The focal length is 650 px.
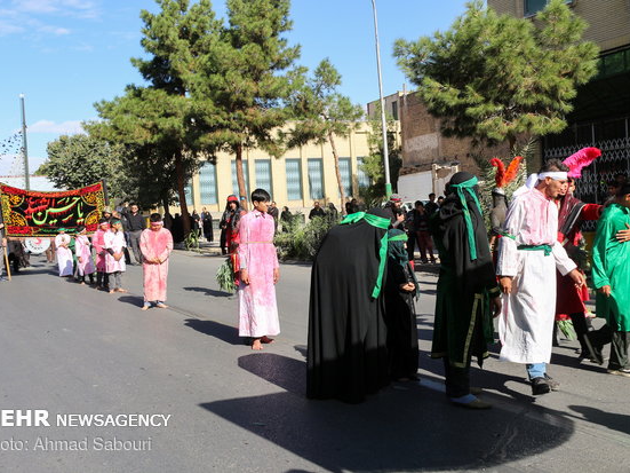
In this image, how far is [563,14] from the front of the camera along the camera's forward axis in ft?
50.1

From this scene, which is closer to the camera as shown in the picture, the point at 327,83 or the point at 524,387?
the point at 524,387

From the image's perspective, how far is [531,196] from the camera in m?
5.26

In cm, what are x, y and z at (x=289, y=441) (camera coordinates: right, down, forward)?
(-17, 142, 451)

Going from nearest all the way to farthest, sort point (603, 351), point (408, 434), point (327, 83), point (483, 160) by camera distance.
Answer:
point (408, 434) → point (603, 351) → point (483, 160) → point (327, 83)

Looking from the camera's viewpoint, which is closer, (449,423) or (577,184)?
(449,423)

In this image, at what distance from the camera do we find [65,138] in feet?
152

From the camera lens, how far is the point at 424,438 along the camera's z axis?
14.6 feet

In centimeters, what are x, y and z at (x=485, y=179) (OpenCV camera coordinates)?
(327, -110, 1254)

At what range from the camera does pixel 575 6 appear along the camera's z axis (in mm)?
18374

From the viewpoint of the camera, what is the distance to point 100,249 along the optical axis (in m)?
14.3

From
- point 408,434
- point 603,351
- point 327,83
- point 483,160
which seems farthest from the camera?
point 327,83

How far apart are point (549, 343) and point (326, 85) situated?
21.5 meters

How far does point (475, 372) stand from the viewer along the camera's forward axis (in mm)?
6091

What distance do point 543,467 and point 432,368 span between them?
2.47m

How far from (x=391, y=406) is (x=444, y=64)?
41.2 feet

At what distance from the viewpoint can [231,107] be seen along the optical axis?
24106 mm

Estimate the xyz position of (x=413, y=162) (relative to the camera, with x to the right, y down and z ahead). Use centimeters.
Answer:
(497, -376, 3297)

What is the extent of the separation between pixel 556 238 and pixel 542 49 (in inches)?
474

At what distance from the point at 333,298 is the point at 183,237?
25666mm

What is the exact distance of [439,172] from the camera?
3010 centimetres

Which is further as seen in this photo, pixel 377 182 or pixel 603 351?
pixel 377 182

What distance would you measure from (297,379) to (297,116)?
19474 mm
